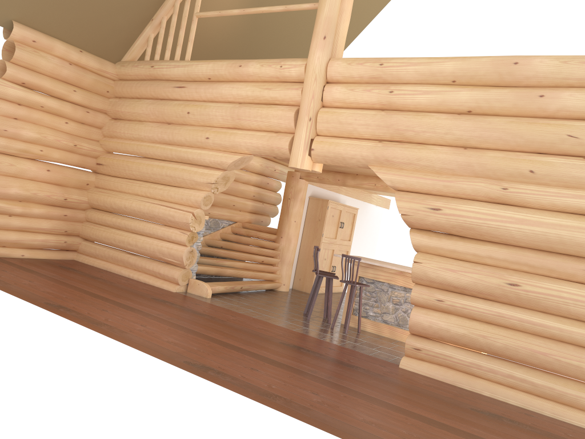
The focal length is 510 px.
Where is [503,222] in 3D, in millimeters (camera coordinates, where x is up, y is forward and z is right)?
(-41, 6565, 2728)

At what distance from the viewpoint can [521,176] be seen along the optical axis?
21.7 feet

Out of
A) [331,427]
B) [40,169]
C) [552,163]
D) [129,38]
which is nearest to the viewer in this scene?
[331,427]

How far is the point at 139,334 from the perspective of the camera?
6295mm

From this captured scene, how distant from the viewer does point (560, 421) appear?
5.94 metres

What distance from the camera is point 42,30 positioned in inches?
382

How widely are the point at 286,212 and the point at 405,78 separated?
5.39m

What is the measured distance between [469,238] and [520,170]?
1.12 metres

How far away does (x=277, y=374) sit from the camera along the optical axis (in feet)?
18.7

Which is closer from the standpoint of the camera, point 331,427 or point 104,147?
point 331,427

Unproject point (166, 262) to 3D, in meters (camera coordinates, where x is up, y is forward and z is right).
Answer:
(-0.85, 9.97, -2.48)

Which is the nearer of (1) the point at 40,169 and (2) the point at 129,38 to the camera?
(1) the point at 40,169

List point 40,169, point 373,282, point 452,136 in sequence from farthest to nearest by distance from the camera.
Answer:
point 40,169 > point 373,282 > point 452,136

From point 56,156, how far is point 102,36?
2.67 meters

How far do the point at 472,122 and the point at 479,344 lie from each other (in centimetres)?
300

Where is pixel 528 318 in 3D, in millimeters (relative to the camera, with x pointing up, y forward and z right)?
(-1238, 6363, 2967)

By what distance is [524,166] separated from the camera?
258 inches

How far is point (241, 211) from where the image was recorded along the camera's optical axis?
12800 mm

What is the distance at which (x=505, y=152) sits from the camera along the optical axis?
6772mm

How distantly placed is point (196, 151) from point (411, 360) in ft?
17.8

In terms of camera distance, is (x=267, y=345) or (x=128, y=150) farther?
(x=128, y=150)

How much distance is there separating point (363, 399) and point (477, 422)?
1237 mm

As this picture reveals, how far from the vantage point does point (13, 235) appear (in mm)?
9884
